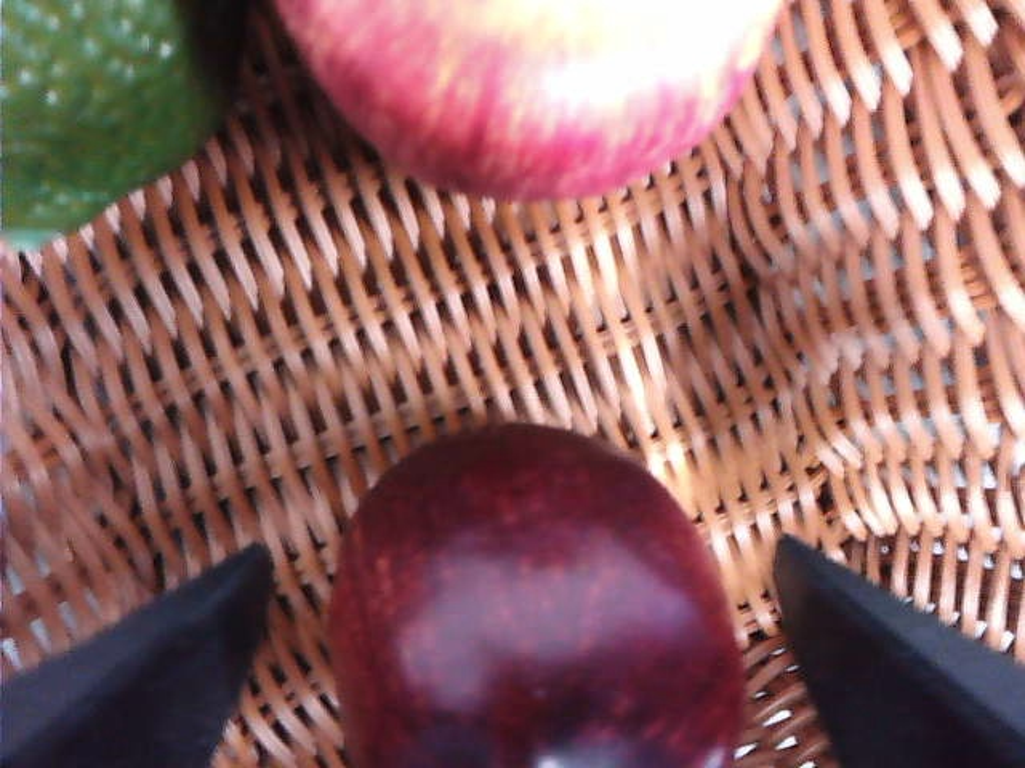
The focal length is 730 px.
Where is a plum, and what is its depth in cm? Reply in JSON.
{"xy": [537, 608], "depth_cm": 9.0}
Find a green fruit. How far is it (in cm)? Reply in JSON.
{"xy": [88, 104], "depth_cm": 9.6}
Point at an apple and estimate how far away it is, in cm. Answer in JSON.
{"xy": [529, 82], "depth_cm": 8.1}
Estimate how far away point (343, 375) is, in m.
0.14
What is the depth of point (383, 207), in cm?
14.2
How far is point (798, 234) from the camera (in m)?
0.14
